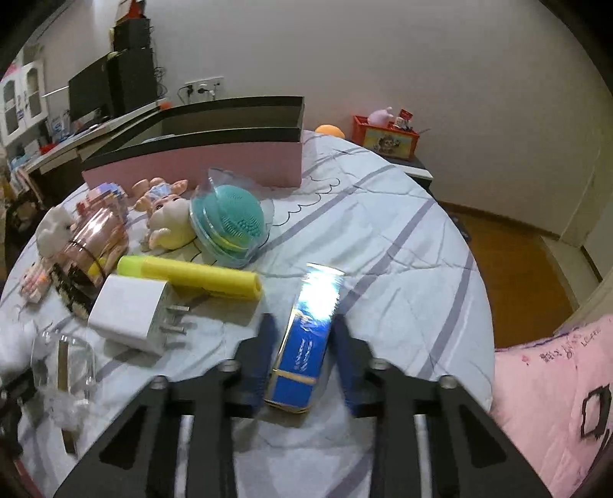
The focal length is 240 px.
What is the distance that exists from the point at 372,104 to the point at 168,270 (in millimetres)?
1367

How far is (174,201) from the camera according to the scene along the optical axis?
5.89 inches

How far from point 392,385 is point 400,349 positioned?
0.160ft

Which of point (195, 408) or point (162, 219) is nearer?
point (195, 408)

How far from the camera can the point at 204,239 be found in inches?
5.44

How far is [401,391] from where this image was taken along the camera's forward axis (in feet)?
0.210

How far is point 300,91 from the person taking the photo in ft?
3.378

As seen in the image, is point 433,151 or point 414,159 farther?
point 433,151

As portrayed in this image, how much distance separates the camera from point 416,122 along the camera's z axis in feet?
3.579

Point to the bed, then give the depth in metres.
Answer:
(402, 245), 0.165 metres

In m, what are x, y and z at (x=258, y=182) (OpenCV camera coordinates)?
(-0.041, -0.076, 0.214)

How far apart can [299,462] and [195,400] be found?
53 mm

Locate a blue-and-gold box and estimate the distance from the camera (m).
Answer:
(302, 345), 0.100 m

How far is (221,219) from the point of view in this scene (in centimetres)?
13.5

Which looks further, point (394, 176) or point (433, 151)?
point (433, 151)

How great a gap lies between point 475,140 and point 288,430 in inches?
69.51

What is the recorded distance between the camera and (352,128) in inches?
46.38

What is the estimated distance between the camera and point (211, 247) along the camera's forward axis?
0.454 ft

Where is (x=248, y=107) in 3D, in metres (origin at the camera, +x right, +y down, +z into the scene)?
(-0.092, -0.273, 0.343)
